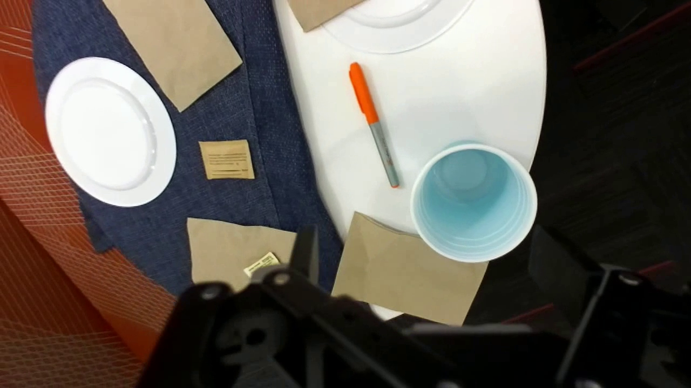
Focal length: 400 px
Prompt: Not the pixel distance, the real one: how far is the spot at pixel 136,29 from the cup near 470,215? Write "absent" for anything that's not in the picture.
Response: 41.9 centimetres

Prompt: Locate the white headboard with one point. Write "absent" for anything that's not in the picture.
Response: absent

